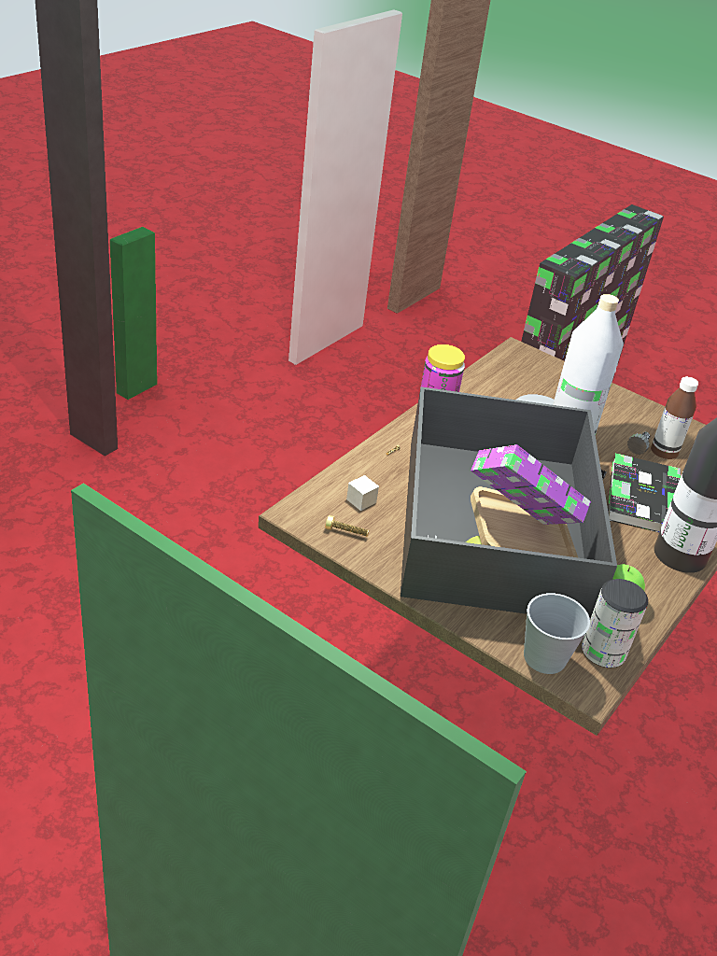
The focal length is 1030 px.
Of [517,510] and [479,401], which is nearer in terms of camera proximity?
[517,510]

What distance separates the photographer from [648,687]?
269.6cm

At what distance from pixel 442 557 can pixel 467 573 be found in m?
0.05

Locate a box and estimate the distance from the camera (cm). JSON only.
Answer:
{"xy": [530, 485], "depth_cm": 153.2}

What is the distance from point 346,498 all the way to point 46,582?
1339 mm

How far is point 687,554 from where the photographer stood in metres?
1.65

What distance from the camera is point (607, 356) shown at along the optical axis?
1.74 meters

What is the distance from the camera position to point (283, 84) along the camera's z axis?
6103mm

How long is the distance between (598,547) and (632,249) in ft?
6.04

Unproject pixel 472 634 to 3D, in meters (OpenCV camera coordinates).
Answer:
(0.168, 0.230, 1.515)

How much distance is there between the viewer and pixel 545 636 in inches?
55.59

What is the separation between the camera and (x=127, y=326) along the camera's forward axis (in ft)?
10.74

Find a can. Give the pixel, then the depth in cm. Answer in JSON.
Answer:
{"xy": [614, 623], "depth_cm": 143.3}

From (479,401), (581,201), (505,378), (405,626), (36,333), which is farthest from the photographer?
(581,201)

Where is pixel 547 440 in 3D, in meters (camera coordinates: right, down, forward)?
(0.337, -0.067, 1.839)

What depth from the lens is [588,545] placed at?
5.419 feet

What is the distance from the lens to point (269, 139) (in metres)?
5.40

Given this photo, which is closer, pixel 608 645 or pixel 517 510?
pixel 608 645

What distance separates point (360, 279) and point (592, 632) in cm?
255.4
